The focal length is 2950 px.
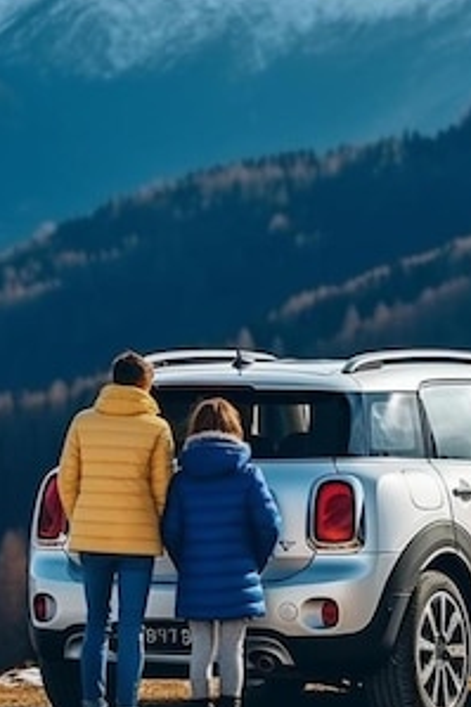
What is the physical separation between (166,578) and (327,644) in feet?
3.39

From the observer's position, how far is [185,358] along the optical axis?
56.2 feet

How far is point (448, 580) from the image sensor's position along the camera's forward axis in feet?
52.8

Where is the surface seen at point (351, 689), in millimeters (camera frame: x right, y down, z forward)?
(666, 1926, 16956)

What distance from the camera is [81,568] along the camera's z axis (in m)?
16.1

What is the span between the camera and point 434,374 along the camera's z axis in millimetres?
16927

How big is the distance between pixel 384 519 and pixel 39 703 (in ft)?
12.4

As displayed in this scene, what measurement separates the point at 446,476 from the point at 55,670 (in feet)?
7.95

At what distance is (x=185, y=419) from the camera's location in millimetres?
16537

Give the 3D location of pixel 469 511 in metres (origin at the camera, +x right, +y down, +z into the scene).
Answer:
(1.30, 0.88, 16.39)

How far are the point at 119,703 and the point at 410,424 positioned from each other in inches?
89.9

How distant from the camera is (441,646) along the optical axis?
16087 mm

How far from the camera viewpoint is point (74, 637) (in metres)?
16.2

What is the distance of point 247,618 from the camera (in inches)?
603

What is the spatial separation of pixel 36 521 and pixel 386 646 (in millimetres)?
2262

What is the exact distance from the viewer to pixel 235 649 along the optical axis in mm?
15374

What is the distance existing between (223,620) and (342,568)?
0.69 metres

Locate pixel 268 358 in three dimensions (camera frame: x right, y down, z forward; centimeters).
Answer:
(19, 3, 1701)
